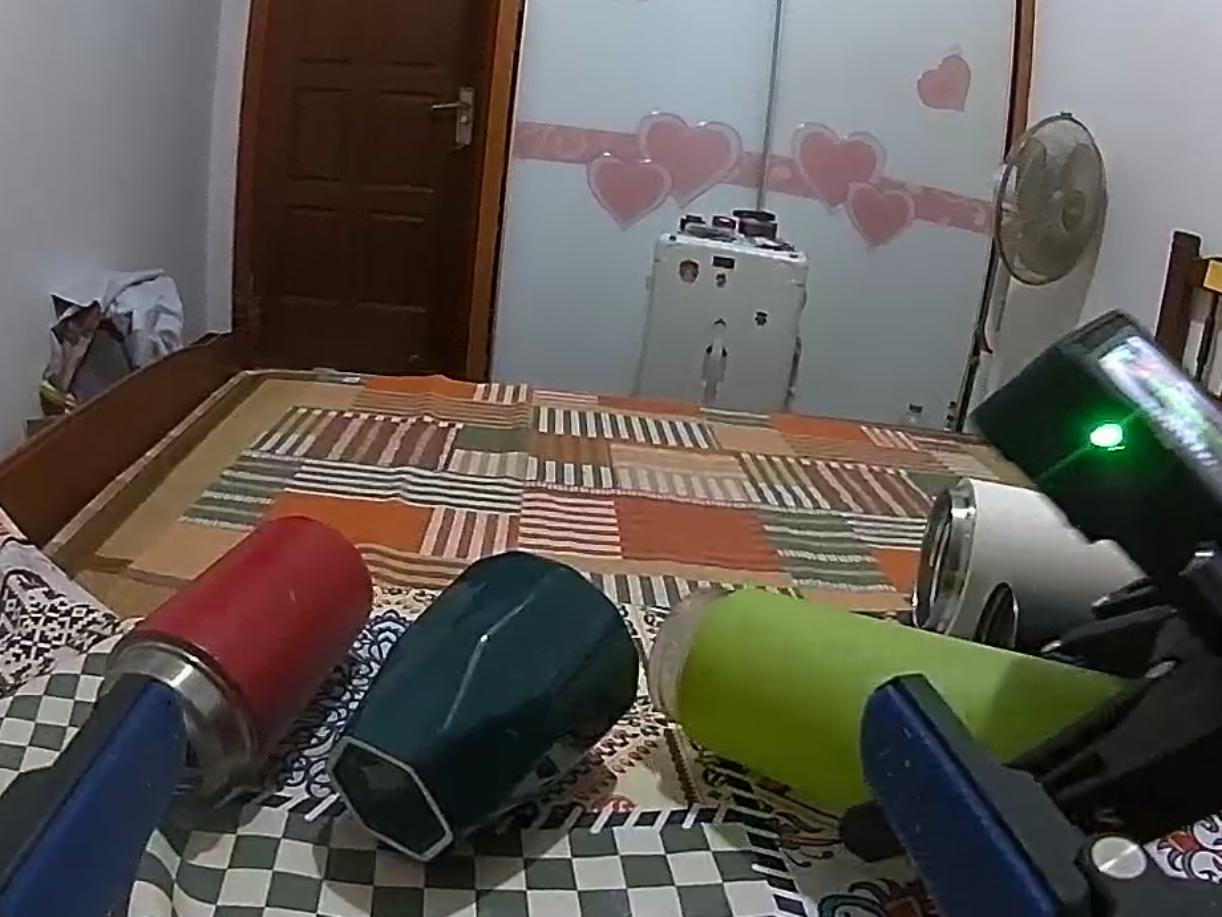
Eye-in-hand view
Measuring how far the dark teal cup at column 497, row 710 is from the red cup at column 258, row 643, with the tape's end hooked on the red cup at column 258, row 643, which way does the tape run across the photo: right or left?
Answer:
right
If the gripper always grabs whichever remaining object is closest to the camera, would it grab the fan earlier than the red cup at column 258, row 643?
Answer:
no
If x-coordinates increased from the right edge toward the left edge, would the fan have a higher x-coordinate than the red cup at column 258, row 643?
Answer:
no
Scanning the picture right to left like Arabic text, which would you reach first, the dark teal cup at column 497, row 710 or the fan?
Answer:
the fan
